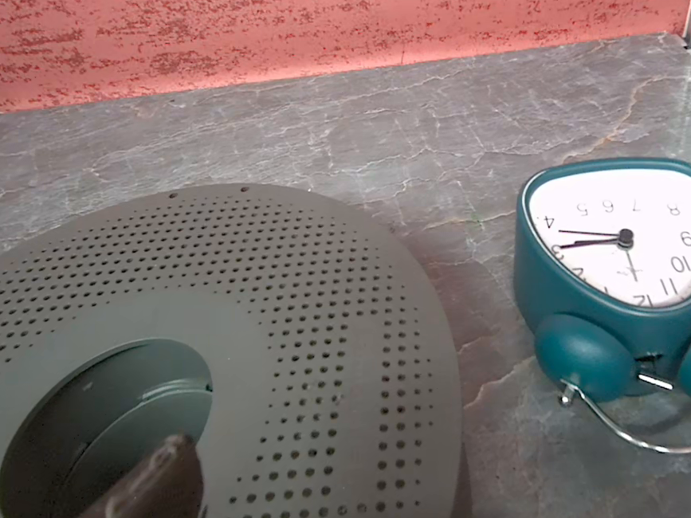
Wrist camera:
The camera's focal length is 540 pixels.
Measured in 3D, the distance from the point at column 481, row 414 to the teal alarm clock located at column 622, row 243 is 9 cm.
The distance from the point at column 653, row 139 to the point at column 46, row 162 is 41 cm.
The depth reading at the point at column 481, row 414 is 22 cm.
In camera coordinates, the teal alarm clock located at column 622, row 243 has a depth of 20 cm.
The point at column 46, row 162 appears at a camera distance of 42 cm.
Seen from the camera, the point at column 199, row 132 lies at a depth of 41 cm.
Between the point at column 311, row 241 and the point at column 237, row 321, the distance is 4 cm.
